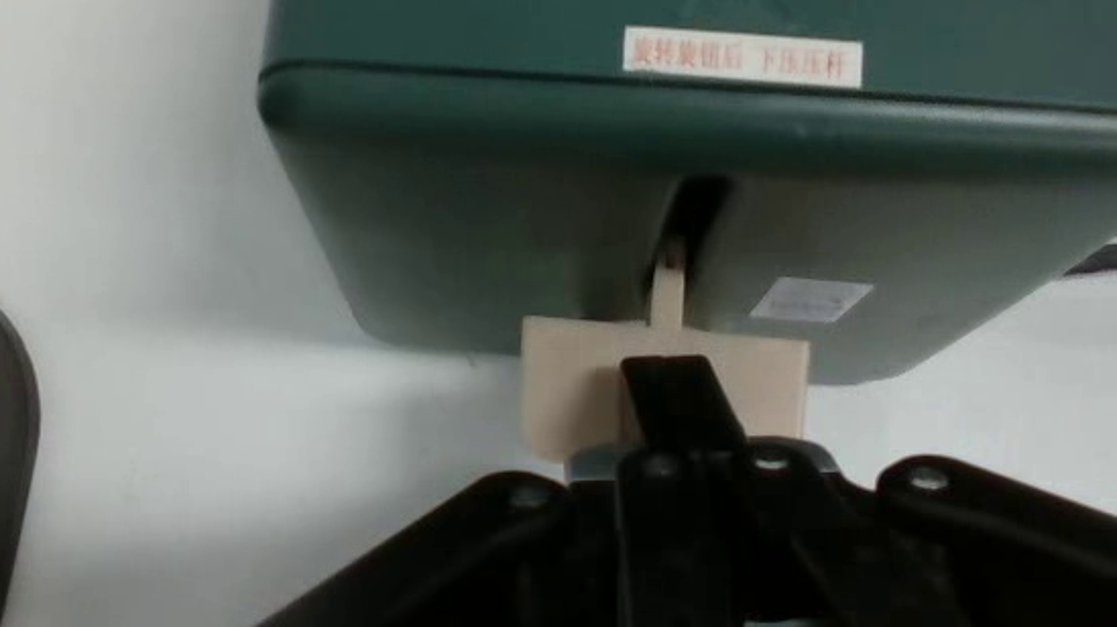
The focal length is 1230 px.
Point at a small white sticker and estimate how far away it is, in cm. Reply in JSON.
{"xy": [766, 60], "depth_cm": 15.9}
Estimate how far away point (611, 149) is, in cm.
16.4
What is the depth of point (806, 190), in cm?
16.9
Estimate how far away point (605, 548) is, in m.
0.14
